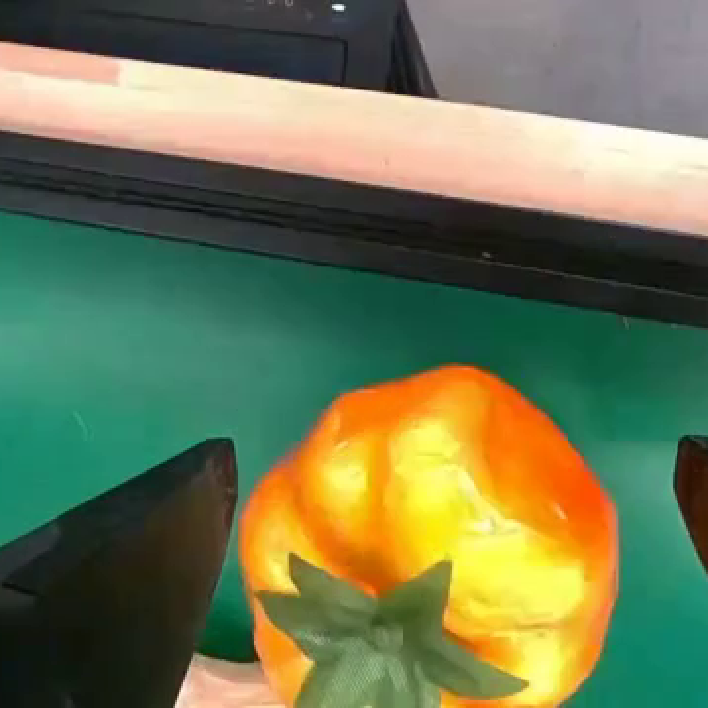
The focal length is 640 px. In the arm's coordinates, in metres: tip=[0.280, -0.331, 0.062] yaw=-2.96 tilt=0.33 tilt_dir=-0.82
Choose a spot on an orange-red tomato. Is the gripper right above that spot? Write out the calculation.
Orange-red tomato: pixel (435, 522)
Going straight down, the gripper lands at: (469, 455)
Error right in the image ~ -0.005 m
Error up in the image ~ -0.011 m
Image right, in the arm's axes = (cos(yaw), sin(yaw)) = (cos(-2.96), sin(-2.96)) = (-0.984, -0.181)
Image up, in the arm's axes = (-sin(yaw), cos(yaw)) = (0.181, -0.984)
Move = error right * image right + error up * image up = -0.005 * (-0.984, -0.181) + (-0.011) * (0.181, -0.984) = (0.003, 0.012) m
Goal = tip + move = (0.280, -0.331) + (0.003, 0.012) = (0.283, -0.319) m
Length of the move = sqrt(0.003**2 + 0.012**2) = 0.012 m
Lined up (within 0.02 m)? 0.012 < 0.02, so yes
